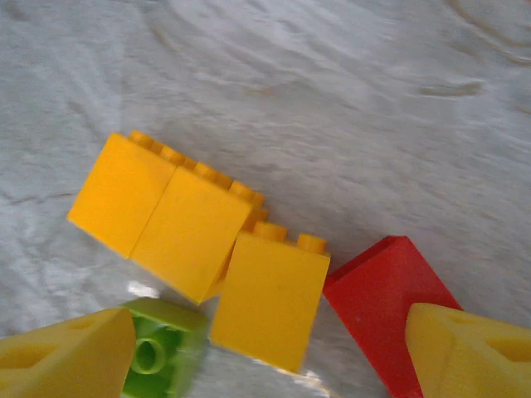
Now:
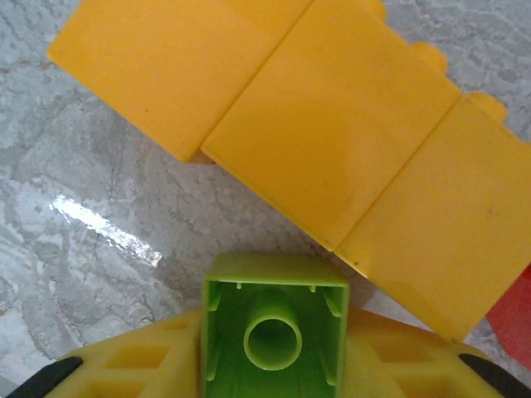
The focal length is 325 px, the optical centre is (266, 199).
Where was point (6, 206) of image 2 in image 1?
[40, 275]
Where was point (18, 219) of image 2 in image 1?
[46, 282]
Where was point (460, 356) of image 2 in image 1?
on the gripper
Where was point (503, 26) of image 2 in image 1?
[300, 132]
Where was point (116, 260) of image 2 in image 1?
[93, 303]
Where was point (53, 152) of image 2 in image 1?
[63, 243]
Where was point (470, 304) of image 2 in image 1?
[238, 306]
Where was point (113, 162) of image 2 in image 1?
[91, 244]
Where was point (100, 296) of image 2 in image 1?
hidden
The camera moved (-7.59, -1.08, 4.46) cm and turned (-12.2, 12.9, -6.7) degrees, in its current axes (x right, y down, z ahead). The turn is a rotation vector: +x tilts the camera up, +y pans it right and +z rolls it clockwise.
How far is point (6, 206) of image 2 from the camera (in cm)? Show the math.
Same point in image 1: (40, 275)
Lens distortion: small
With the camera's turn undone = (40, 275) rotated by (12.2, -12.9, 6.7) degrees = (-89, 176)
Parallax in x = -89 - 6 = -95 px
Pixels from centre = -89 - 266 = -355 px
Depth = (focal length * move right - pixels from centre * move ahead) / parallax = (325 * (-7.59) - (-355) * 4.46) / (-95) = (-2466.75 - (-1583.3)) / (-95) = -883.45 / (-95) = 9.3 cm
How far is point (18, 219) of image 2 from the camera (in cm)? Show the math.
Same point in image 1: (46, 282)
Lens distortion: small
With the camera's turn undone = (46, 282) rotated by (12.2, -12.9, 6.7) degrees = (-80, 185)
Parallax in x = -80 - 18 = -98 px
Pixels from centre = -80 - 266 = -346 px
Depth = (focal length * move right - pixels from centre * move ahead) / parallax = (325 * (-7.59) - (-346) * 4.46) / (-98) = (-2466.75 - (-1543.16)) / (-98) = -923.59 / (-98) = 9.4 cm
